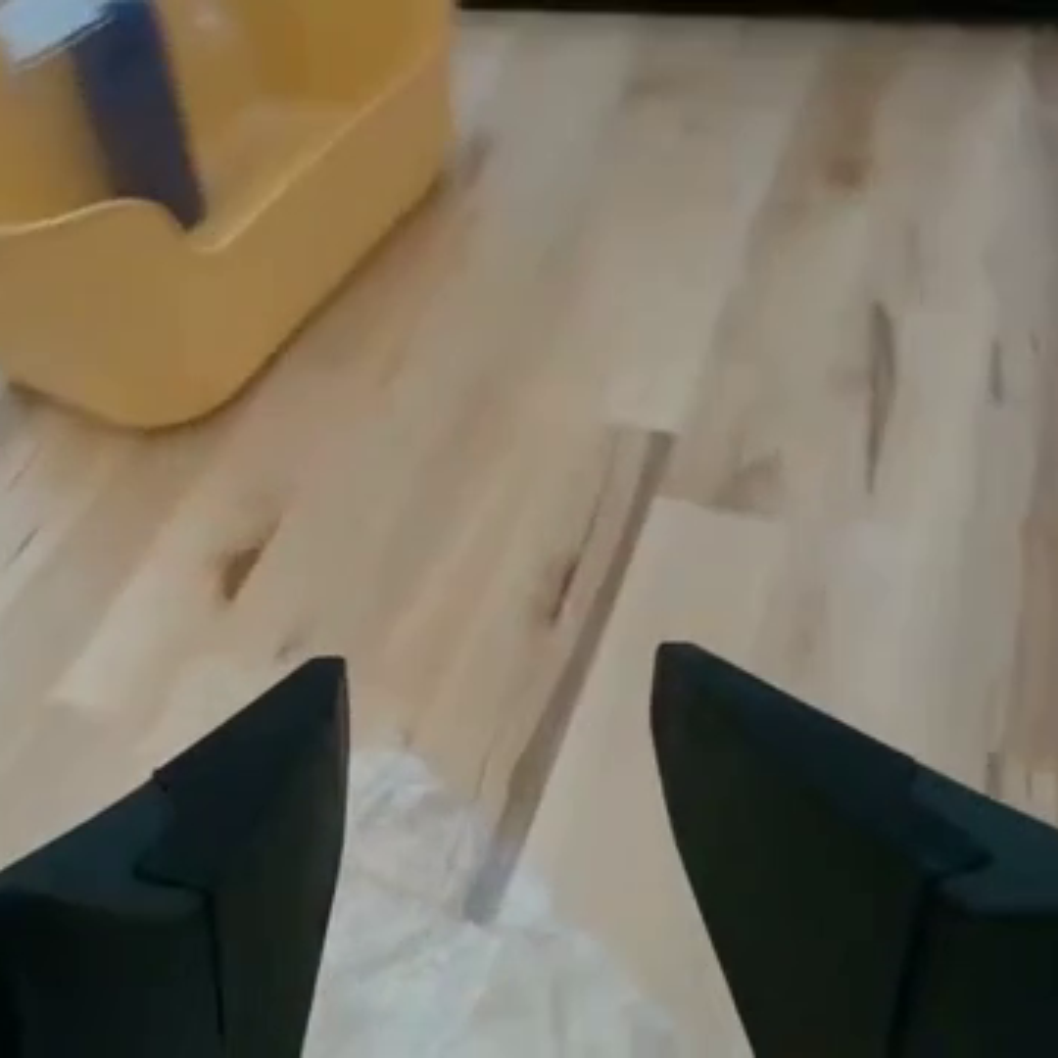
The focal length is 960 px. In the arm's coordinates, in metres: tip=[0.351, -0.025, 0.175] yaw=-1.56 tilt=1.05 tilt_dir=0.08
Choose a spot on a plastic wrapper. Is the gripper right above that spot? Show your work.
Plastic wrapper: pixel (404, 865)
Spot straight below the gripper: (535, 1051)
Error right in the picture ≈ -0.035 m
Error up in the picture ≈ 0.051 m
Picture right, in the arm's axes = (cos(yaw), sin(yaw)) = (cos(-1.56), sin(-1.56)) = (0.011, -1.000)
Picture up, in the arm's axes = (-sin(yaw), cos(yaw)) = (1.000, 0.011)
Move = error right · picture right + error up · picture up = -0.035 · (0.011, -1.000) + 0.051 · (1.000, 0.011) = (0.051, 0.036) m
New position = tip + move = (0.351, -0.025) + (0.051, 0.036) = (0.402, 0.011) m
Distance to move = √(0.051² + 0.036²) = 0.062 m
Lined up (within 0.02 m)? 0.062 ≥ 0.02, so no
